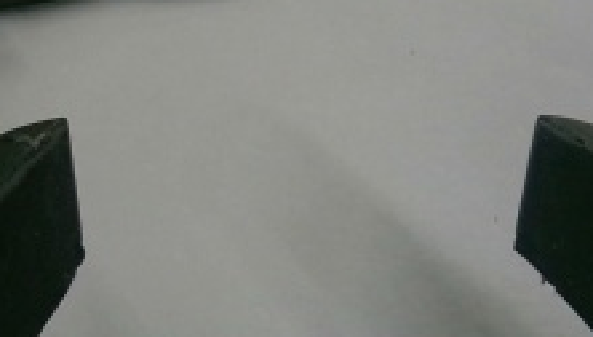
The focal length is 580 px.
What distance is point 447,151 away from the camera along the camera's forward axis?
0.505ft

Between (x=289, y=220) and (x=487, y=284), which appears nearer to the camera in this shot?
(x=487, y=284)

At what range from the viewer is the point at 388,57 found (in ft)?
0.576

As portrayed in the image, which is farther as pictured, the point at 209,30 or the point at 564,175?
the point at 209,30

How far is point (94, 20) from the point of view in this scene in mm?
222

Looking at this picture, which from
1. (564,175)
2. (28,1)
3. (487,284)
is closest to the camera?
(564,175)

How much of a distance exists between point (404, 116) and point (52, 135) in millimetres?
99

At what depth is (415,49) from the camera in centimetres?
17.5

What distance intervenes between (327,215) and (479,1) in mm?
82

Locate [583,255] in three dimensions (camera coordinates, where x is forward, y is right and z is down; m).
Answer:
(0.087, 0.042, 0.013)

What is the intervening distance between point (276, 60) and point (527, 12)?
0.075 m

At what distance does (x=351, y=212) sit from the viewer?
0.152m

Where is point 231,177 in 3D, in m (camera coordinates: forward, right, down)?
(0.167, -0.019, 0.003)

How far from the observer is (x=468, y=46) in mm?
170

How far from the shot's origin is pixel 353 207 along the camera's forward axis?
152 mm

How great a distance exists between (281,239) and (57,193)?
71mm

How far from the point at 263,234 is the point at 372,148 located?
3.8 cm

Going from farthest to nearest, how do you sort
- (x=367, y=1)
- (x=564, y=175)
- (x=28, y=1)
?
1. (x=28, y=1)
2. (x=367, y=1)
3. (x=564, y=175)

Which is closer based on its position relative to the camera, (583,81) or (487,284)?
(487,284)

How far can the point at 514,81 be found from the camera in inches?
6.29

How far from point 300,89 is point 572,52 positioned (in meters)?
0.075

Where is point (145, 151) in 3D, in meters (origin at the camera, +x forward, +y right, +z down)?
(0.181, -0.048, -0.006)

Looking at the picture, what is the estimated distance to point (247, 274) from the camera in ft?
0.492
